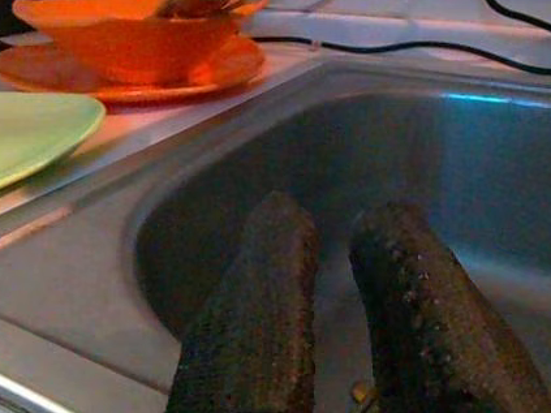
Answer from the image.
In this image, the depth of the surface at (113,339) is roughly 165 millimetres.
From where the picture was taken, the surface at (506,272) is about 443 millimetres away.
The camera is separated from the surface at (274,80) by 446 millimetres.
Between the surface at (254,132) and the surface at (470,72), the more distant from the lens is the surface at (470,72).
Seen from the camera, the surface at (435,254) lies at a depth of 76 millimetres.
